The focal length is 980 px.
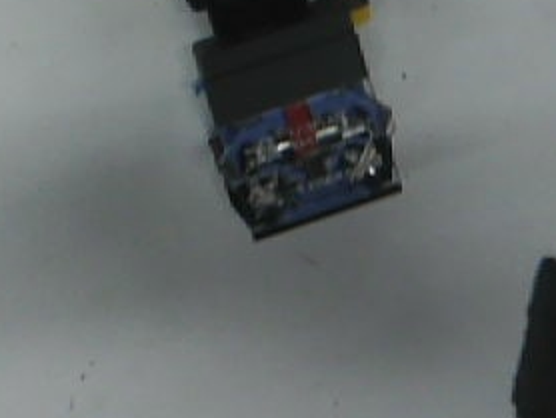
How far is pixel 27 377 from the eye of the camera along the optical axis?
0.225 metres

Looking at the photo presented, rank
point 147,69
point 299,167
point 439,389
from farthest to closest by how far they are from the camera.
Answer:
1. point 439,389
2. point 147,69
3. point 299,167

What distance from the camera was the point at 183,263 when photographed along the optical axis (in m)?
0.225

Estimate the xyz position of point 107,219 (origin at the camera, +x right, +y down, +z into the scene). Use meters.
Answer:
(-0.039, 0.002, 0.221)

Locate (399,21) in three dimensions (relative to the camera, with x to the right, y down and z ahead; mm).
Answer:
(28, -43, 221)

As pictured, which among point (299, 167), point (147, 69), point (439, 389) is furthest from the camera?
point (439, 389)

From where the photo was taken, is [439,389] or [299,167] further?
[439,389]

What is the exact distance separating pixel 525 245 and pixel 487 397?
3.6cm

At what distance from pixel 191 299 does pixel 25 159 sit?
0.161 ft

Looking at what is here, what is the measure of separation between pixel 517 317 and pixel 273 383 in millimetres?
59

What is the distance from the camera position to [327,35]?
0.634ft

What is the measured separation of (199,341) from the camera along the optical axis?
0.229 meters

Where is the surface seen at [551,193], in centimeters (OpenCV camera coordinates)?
(6.3, -0.4, 23.2)

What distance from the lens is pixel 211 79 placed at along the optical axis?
0.628ft

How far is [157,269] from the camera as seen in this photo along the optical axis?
22.5cm

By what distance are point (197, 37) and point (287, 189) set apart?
0.148 feet

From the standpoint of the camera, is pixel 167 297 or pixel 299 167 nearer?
pixel 299 167

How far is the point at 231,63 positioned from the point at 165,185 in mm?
42

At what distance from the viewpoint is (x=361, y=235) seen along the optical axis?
0.751 feet

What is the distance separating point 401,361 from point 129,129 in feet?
0.271

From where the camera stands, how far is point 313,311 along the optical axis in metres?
0.231

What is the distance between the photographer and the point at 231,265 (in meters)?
0.227

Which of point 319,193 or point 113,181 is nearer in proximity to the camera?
point 319,193
